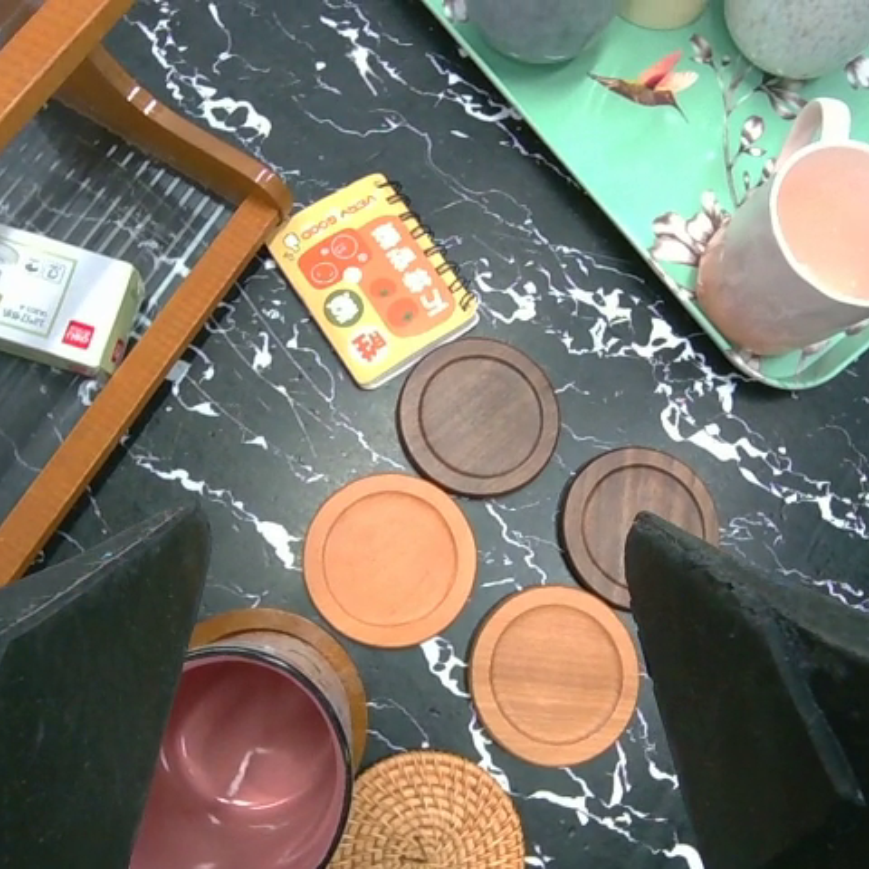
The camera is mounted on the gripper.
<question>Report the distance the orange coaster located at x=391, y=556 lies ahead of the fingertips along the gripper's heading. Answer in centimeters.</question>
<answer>10.9</answer>
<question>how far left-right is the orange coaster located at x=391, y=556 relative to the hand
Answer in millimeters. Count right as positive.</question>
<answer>-14</answer>
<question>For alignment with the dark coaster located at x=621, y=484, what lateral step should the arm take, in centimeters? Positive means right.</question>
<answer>11.0</answer>
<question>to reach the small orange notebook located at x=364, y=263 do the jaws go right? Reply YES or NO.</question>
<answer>NO</answer>
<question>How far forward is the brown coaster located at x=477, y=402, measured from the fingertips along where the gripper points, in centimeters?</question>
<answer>18.5</answer>
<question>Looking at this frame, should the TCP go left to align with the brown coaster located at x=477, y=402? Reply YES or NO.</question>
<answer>NO</answer>
